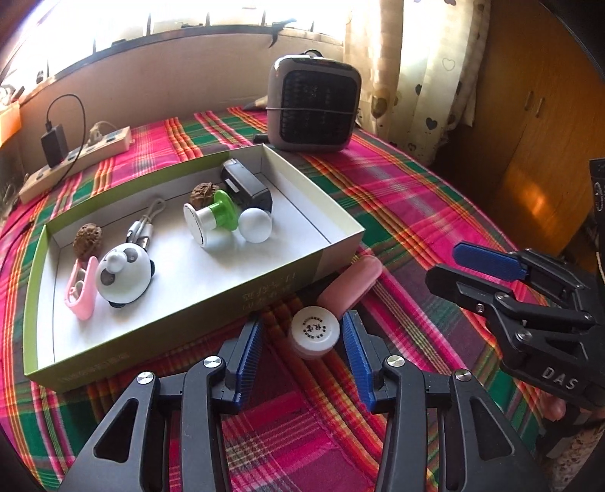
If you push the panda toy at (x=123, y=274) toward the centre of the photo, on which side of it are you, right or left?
left

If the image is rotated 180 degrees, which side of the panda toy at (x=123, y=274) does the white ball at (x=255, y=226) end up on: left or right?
left

